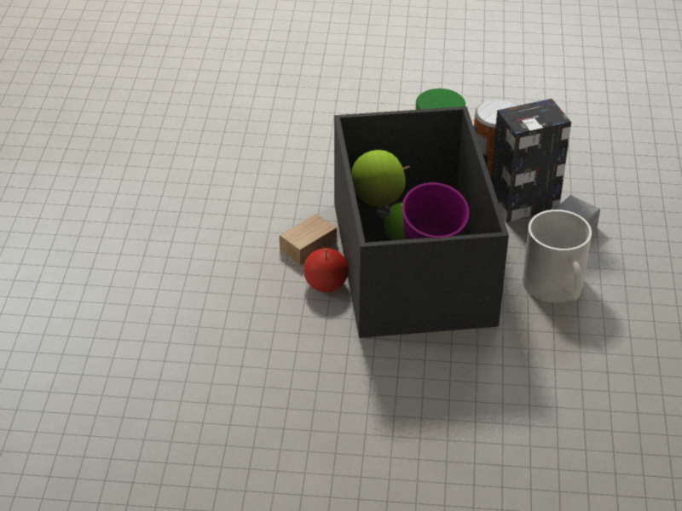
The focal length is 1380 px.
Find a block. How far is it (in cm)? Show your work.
Position in the image: (308, 238)
Endpoints: (284, 253), (331, 224)
Span in pixels = √((331 − 284)² + (253 − 224)²) = 55 px
Actual span ≈ 8.3 cm
Distance from the camera = focal length × actual span / span in pixels = 1380 × 8.3 / 55 = 208.3 cm
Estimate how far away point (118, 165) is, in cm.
222.8
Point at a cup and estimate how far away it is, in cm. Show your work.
Position in the image: (434, 211)
Endpoints: (402, 211), (468, 208)
Span in pixels = √((468 − 402)² + (211 − 208)²) = 66 px
Actual span ≈ 9.0 cm
Distance from the camera = focal length × actual span / span in pixels = 1380 × 9.0 / 66 = 188.2 cm
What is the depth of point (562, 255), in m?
1.929
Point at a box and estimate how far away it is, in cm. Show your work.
Position in the image: (529, 158)
Endpoints: (524, 217), (535, 102)
Span in pixels = √((535 − 524)² + (217 − 102)²) = 116 px
Actual span ≈ 18.2 cm
Distance from the camera = focal length × actual span / span in pixels = 1380 × 18.2 / 116 = 216.5 cm
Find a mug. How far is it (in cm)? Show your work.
Position in the image: (555, 265)
Endpoints: (549, 302), (562, 211)
Span in pixels = √((562 − 549)² + (302 − 211)²) = 92 px
Actual span ≈ 13.3 cm
Distance from the camera = focal length × actual span / span in pixels = 1380 × 13.3 / 92 = 199.5 cm
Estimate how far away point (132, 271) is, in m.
2.036
